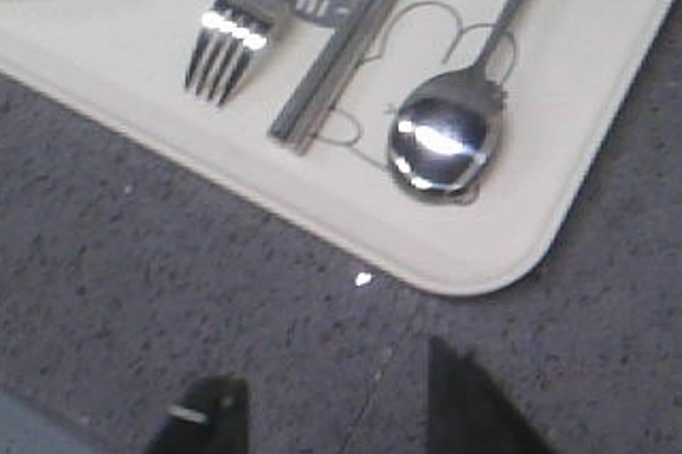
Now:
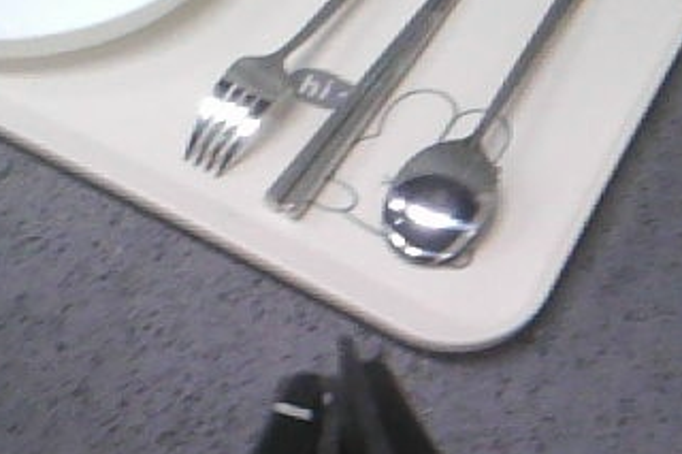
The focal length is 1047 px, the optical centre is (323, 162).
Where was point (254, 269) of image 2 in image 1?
[260, 208]
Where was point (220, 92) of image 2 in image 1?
[215, 17]
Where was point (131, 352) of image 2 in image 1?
[143, 302]
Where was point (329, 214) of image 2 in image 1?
[333, 147]
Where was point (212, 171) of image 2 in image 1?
[213, 102]
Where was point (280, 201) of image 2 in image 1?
[283, 137]
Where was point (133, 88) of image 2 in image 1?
[126, 9]
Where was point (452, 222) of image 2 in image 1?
[459, 157]
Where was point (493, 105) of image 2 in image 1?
[500, 20]
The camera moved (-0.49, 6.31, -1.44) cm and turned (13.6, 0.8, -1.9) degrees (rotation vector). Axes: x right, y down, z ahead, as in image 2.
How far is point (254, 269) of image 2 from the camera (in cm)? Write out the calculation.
Same point in image 1: (260, 208)
Lens distortion: small
Without the rotation = (260, 208) rotated by (-13.6, -0.8, 1.9) degrees = (237, 462)
Shift in y = 462 − 269 = 193 px
Pixels from centre = 462 − 162 = 300 px
Depth = (focal length × move down − pixels from centre × move ahead) ÷ shift = (1047 × 6.31 − 300 × (-1.44)) ÷ 193 = (6606.57 − (-432)) ÷ 193 = 7038.57 ÷ 193 = 36.5 cm
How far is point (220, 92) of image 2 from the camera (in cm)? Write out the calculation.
Same point in image 1: (215, 17)
Lens distortion: small
Without the rotation = (215, 17) rotated by (-13.6, -0.8, 1.9) degrees = (201, 263)
Shift in y = 263 − 92 = 171 px
Pixels from centre = 263 − 162 = 101 px
Depth = (focal length × move down − pixels from centre × move ahead) ÷ shift = (1047 × 6.31 − 101 × (-1.44)) ÷ 171 = (6606.57 − (-145.44)) ÷ 171 = 6752.01 ÷ 171 = 39.5 cm
